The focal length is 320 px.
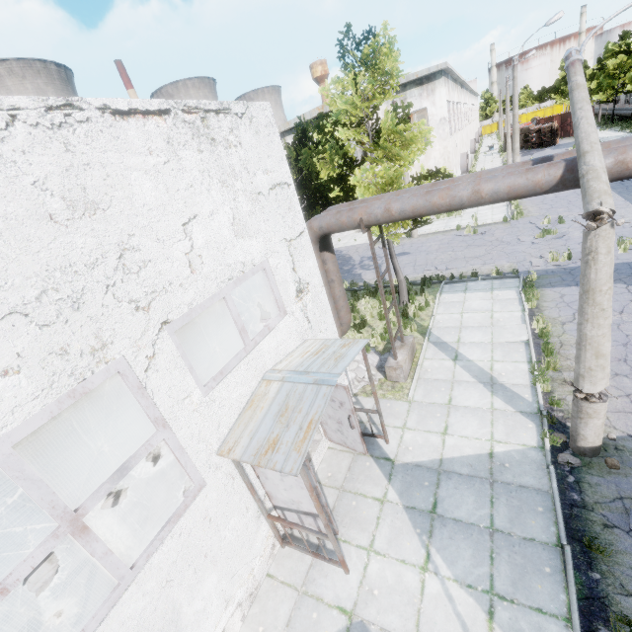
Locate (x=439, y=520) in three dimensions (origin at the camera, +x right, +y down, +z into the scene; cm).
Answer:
(238, 394, 607)

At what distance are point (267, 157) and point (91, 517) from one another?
10145mm

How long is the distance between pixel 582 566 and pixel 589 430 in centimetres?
231

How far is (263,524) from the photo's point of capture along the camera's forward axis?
6.08m

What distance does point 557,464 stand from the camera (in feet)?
20.9

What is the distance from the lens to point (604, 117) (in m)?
48.6

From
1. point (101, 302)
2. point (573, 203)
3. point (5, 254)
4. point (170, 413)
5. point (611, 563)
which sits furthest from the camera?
point (573, 203)

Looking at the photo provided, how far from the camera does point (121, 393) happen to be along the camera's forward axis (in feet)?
38.3

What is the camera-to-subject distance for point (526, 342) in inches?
386

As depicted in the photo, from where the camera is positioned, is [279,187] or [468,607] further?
[279,187]

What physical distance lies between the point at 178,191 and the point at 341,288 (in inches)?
256

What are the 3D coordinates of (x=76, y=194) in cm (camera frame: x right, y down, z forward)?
(-270, -137, 356)

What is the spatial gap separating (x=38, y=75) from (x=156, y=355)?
105 metres

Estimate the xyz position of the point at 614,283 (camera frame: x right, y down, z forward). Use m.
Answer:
(10.55, -1.13, 11.16)

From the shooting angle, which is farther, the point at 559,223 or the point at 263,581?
the point at 559,223

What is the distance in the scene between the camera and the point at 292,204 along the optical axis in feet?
24.1

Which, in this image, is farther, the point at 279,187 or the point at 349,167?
the point at 349,167

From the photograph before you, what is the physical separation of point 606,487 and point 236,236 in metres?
8.16

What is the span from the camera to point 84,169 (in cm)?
364

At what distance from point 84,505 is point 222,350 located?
322 inches

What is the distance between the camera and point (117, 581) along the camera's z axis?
154 inches

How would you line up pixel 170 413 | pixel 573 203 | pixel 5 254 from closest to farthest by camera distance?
pixel 5 254 < pixel 170 413 < pixel 573 203

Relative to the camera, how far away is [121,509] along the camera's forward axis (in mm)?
8375
